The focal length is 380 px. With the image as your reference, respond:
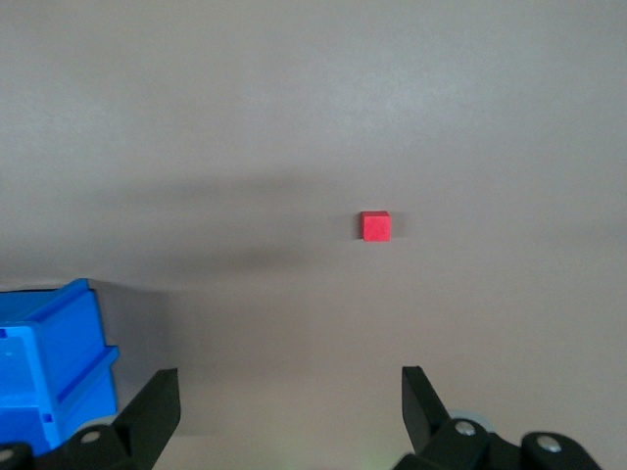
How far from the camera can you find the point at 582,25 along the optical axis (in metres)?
0.458

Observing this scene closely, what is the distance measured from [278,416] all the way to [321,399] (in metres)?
0.079

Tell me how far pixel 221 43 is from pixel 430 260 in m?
0.404

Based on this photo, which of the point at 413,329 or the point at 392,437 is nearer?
the point at 413,329

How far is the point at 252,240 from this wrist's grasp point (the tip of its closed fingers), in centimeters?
39.4

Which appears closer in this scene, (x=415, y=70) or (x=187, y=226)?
(x=415, y=70)

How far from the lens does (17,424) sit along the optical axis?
606 mm

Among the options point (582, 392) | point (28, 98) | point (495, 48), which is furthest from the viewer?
point (582, 392)

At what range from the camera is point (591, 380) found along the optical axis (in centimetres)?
58.5

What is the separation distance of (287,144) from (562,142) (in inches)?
14.30

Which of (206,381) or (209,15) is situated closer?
(209,15)

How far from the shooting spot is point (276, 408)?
62.1 centimetres

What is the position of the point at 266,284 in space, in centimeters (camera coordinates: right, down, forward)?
(-7.3, 7.1, 56.3)

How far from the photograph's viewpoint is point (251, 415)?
0.626m

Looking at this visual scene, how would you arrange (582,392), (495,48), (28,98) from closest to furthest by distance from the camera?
(495,48)
(28,98)
(582,392)

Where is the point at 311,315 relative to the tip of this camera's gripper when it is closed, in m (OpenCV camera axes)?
(0.003, 0.060, 0.410)

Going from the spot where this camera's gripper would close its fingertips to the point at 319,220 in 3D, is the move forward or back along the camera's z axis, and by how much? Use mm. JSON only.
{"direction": "forward", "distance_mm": 371}

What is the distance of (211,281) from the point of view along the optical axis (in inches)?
22.26

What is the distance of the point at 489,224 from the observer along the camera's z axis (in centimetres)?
52.7

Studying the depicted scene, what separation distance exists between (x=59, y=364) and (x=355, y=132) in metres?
0.488

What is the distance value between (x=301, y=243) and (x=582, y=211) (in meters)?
0.392

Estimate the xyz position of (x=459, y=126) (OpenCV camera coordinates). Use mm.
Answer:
(189, -144, 494)

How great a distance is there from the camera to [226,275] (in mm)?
562

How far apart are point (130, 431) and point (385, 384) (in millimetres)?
545

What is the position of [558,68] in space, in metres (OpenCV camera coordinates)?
(0.305, -0.212, 0.471)

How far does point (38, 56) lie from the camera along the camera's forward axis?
1.607 feet

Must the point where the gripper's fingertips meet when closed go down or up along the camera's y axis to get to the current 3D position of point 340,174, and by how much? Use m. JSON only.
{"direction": "up", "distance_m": 0.144}
